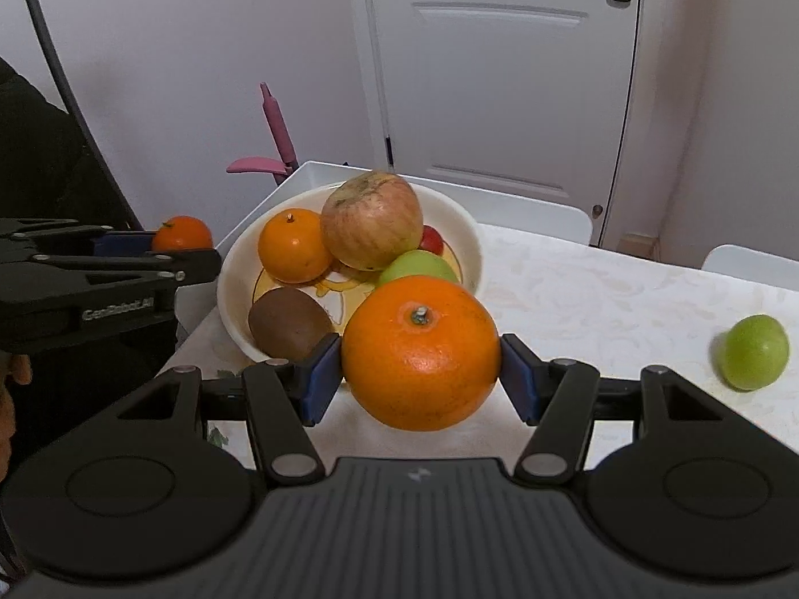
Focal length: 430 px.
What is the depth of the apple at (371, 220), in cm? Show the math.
Real size ≈ 6.9 cm
Opposite edges: (327, 249), (415, 193)
Apparent size = √((415 − 327)² + (249 − 193)²) = 104 px
Depth = focal length × real size ÷ apparent size = 430 × 6.9 ÷ 104 = 28.5 cm
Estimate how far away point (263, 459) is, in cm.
5.8
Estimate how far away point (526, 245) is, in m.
0.344
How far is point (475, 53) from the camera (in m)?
1.113
